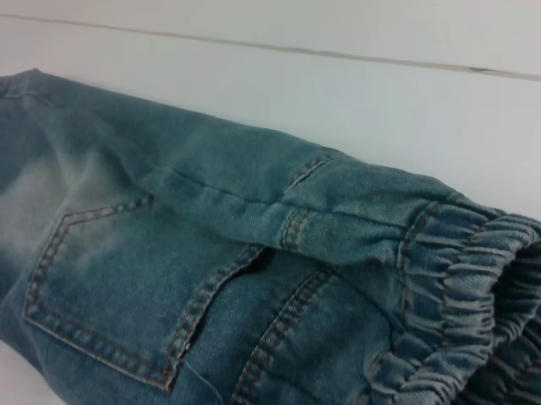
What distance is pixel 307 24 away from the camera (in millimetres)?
403

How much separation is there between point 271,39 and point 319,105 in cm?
9.5

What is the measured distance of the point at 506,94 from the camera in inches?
11.72

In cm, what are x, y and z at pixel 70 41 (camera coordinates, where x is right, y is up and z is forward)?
(-20.8, 16.5, 52.6)

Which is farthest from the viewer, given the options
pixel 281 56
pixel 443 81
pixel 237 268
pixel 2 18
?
pixel 2 18

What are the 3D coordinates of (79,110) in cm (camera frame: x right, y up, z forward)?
(-15.1, 7.3, 39.9)

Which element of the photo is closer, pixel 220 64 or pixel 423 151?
pixel 423 151

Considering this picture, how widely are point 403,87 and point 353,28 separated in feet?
0.260

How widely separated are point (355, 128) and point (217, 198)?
0.323 feet

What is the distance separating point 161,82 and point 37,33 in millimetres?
231

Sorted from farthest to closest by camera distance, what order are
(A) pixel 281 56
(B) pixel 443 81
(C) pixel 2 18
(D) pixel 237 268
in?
(C) pixel 2 18
(A) pixel 281 56
(B) pixel 443 81
(D) pixel 237 268

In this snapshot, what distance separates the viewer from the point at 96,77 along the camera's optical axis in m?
0.467

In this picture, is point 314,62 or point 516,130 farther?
point 314,62

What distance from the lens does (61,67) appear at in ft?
1.640

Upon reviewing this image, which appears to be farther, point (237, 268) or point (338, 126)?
point (338, 126)

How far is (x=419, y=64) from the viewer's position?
0.336 meters

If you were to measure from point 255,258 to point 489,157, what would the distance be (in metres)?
0.137

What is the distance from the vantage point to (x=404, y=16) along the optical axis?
1.210 feet

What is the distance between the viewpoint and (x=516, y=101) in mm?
293

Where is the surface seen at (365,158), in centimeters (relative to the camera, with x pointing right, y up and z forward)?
(5.4, 2.7, 30.7)

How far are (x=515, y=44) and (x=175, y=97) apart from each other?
244 mm

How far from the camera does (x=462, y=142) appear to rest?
0.290m

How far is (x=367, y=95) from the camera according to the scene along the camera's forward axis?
0.335m
